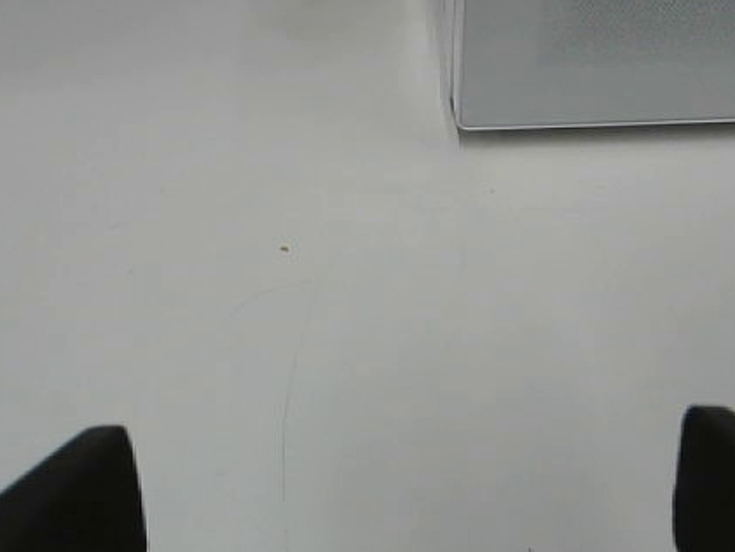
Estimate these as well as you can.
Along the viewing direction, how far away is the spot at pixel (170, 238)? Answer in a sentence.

In this image, the depth of the spot at pixel (170, 238) is roughly 0.502 m.

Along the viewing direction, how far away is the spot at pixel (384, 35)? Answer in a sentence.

In this image, the depth of the spot at pixel (384, 35) is roughly 0.625 m.

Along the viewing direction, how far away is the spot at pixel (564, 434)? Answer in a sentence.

In this image, the depth of the spot at pixel (564, 434) is roughly 0.403 m.

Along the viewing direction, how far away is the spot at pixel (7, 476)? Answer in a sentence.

In this image, the depth of the spot at pixel (7, 476) is roughly 0.406 m.

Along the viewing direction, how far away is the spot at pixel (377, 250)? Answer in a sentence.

In this image, the depth of the spot at pixel (377, 250) is roughly 0.487 m.

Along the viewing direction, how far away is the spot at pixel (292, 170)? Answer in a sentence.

In this image, the depth of the spot at pixel (292, 170) is roughly 0.535 m.

